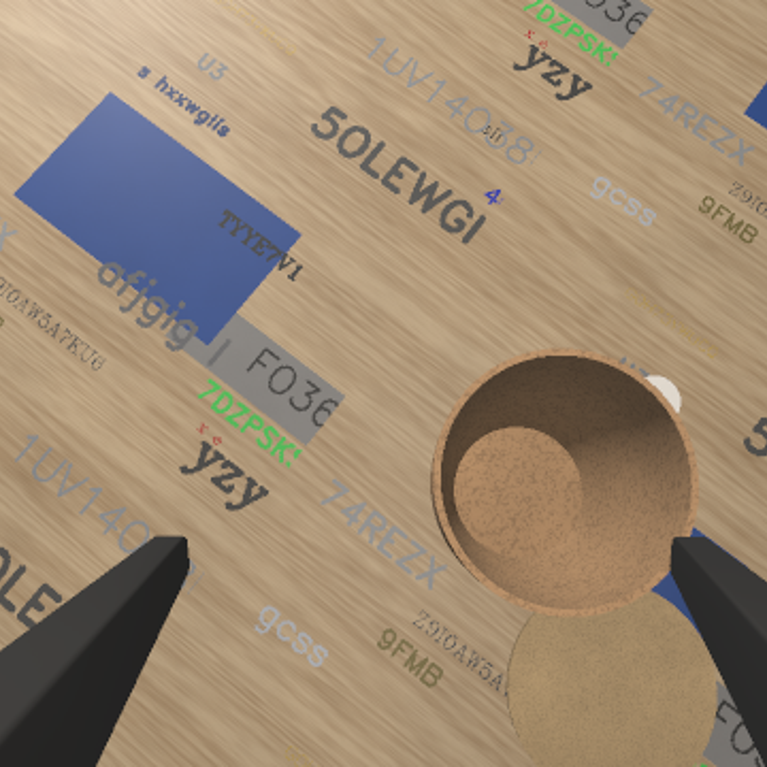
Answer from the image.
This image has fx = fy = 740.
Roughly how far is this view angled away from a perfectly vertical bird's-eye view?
11 degrees.
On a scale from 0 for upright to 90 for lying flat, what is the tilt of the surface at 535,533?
90 degrees.
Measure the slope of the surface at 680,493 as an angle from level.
89 degrees.
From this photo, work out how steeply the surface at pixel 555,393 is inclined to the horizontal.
83 degrees.
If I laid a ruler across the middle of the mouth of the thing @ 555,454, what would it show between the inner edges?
8 cm.
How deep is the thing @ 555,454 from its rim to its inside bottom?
9 cm.
